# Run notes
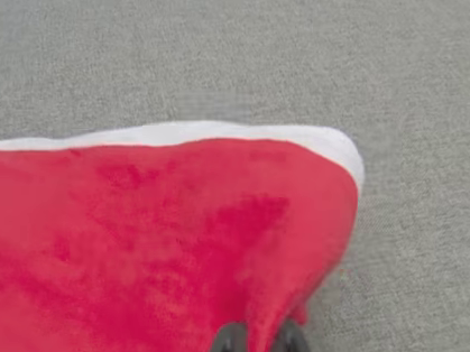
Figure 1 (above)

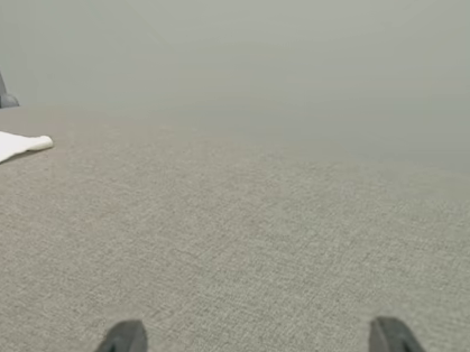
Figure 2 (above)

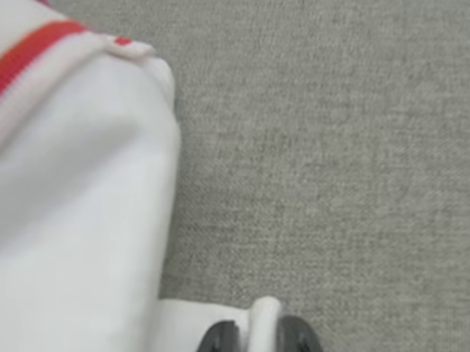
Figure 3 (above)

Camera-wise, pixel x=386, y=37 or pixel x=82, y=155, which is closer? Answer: It looks like pixel x=82, y=155 is nearer.
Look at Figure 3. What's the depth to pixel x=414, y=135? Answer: Roughly 0.126 m from the viewpoint.
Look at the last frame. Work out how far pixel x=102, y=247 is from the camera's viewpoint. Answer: About 0.086 m from the camera.
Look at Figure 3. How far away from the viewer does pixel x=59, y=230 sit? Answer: It's roughly 0.087 m from the lens.
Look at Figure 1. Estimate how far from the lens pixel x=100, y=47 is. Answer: The camera is 0.272 m from pixel x=100, y=47.
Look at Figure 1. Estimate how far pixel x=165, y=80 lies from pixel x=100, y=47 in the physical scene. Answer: Around 0.045 m.
